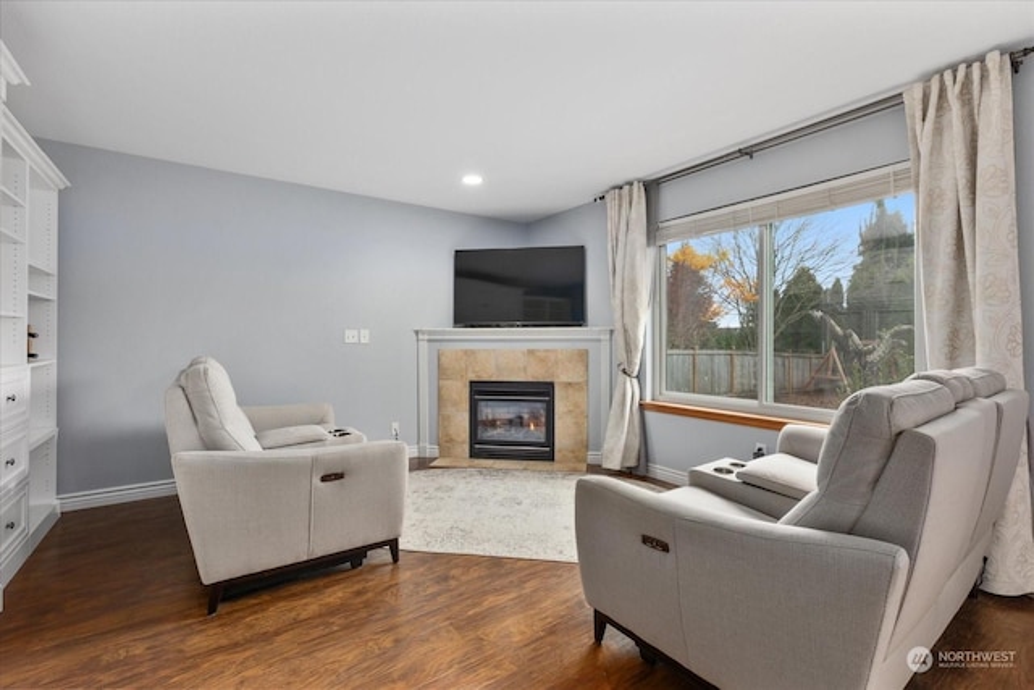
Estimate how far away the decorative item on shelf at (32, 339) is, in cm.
283.2
